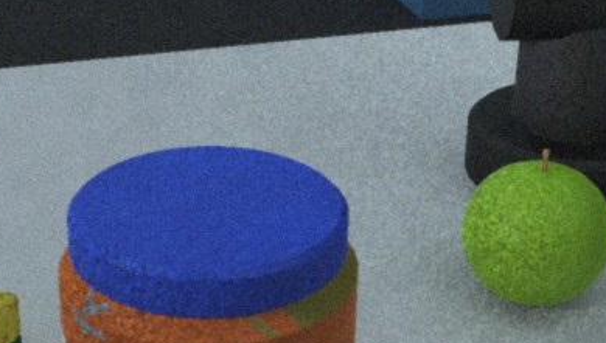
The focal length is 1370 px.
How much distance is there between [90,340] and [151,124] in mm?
418

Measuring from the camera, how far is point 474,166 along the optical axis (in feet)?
2.356

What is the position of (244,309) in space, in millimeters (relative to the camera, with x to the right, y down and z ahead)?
(-15, 37, 364)

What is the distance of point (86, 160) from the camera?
74.4 cm

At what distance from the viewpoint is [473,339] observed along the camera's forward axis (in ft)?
1.953

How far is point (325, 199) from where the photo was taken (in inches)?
15.60

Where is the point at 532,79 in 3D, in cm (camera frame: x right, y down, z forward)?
(11.7, -4.7, 69.7)

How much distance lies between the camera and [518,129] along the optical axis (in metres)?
0.709

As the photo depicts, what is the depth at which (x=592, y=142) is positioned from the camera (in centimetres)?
69.5

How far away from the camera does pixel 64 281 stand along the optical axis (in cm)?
38.9

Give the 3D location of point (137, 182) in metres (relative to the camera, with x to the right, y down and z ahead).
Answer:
(-0.048, 0.003, 0.403)

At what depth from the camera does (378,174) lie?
737 millimetres

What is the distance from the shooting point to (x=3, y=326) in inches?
22.16
